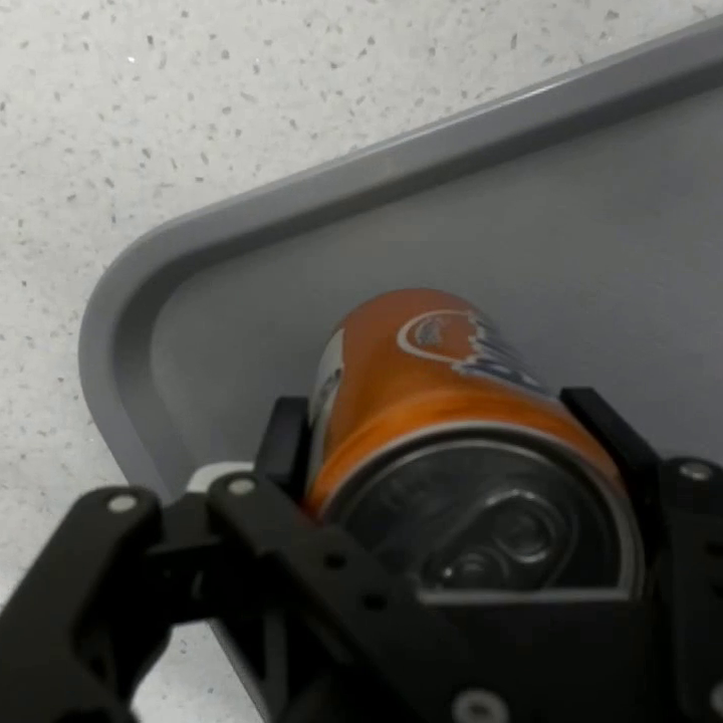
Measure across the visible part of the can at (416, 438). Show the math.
Actual size ~ 5.4 cm
Edges: (312, 435), (600, 445)
Size in the image = sqrt((600 - 312)**2 + (445 - 435)**2) = 288 px
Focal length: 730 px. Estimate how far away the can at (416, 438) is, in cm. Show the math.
Depth = focal length * actual size / size in the image = 730 * 5.4 / 288 = 13.7 cm
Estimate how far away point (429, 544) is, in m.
0.13
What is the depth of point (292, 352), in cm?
24.7
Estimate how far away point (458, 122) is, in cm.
19.7
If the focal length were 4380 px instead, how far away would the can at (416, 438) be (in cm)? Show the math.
Depth = focal length * actual size / size in the image = 4380 * 5.4 / 288 = 82.1 cm
